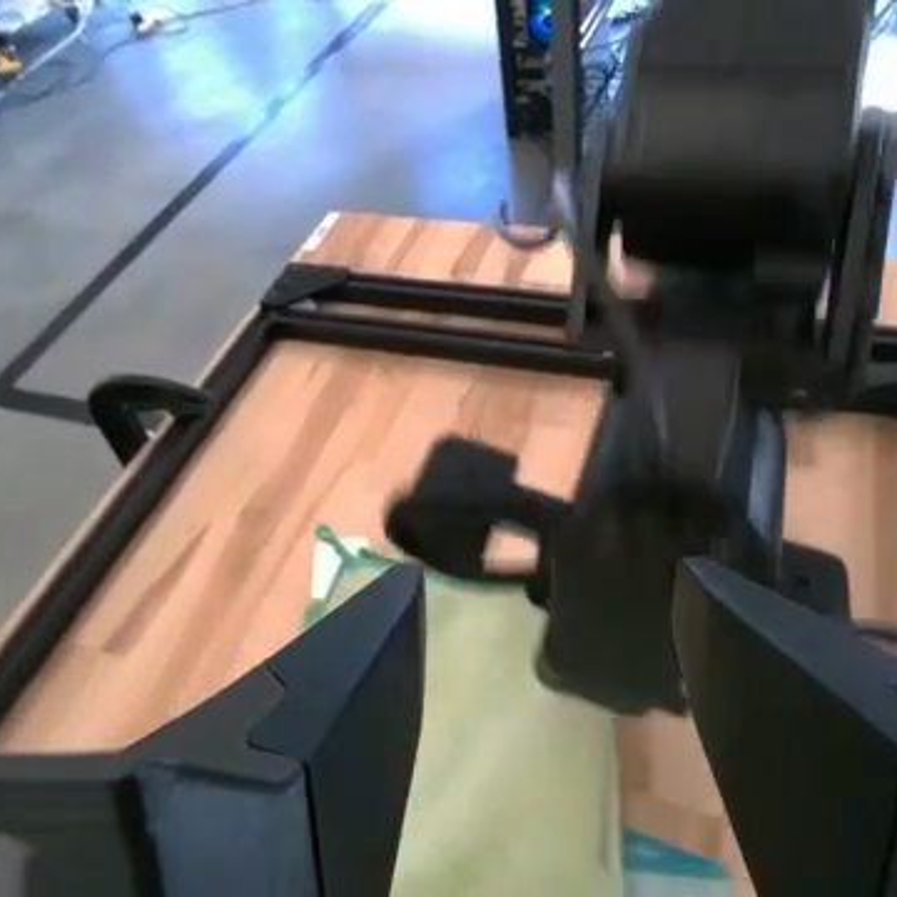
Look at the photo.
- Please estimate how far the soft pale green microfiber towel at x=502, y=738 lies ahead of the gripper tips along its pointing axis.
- 258 millimetres
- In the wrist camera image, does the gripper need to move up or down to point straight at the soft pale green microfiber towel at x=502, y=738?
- down
